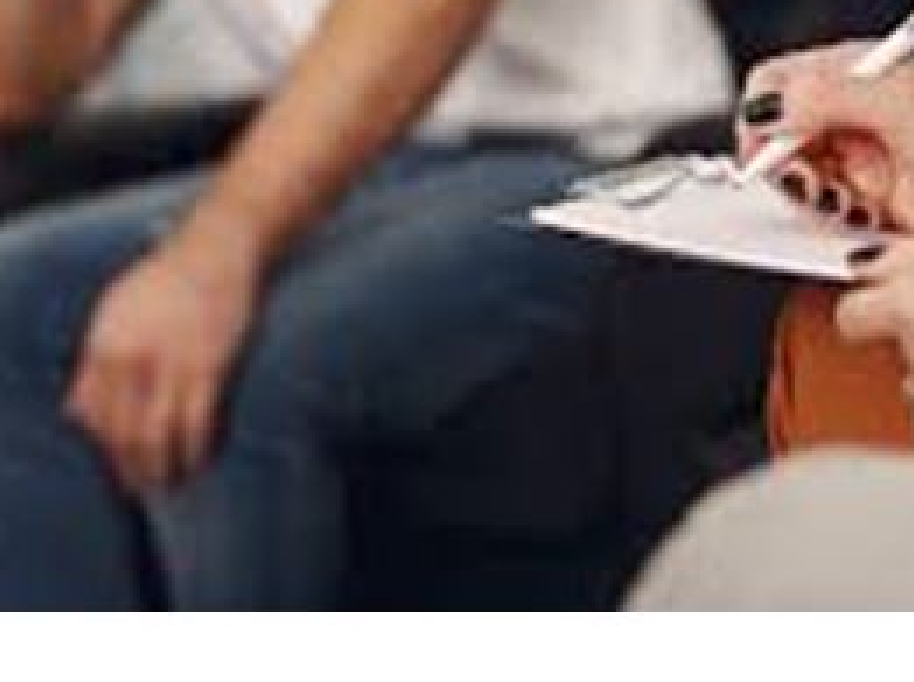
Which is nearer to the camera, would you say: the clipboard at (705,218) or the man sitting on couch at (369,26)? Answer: clipboard
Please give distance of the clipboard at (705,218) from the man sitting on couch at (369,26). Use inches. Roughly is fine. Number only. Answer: 48
